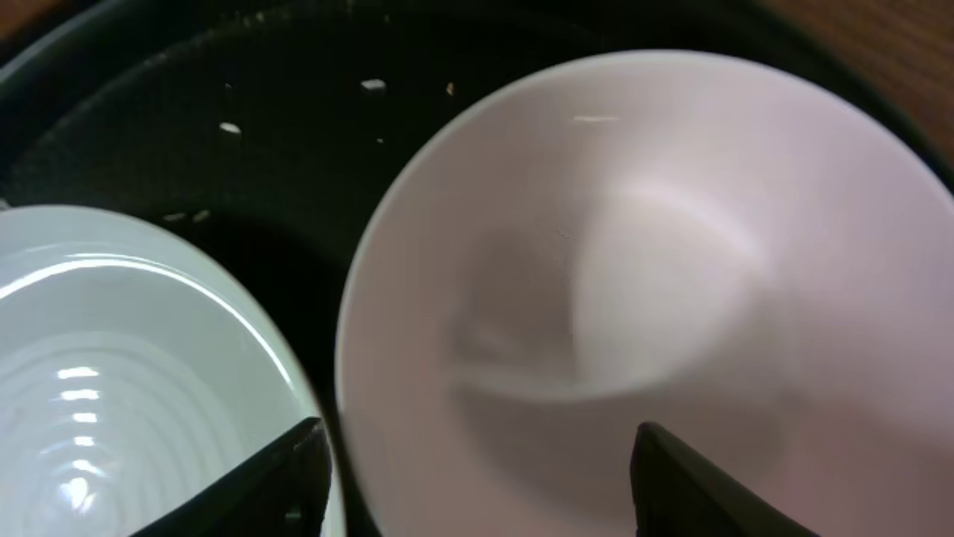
(1) If I'm the end effector, what's the offset to the white bowl located at [658, 251] from my fingertips? I need it in centimeters.
Solution: right 5.2, up 1.9, forward 5.4
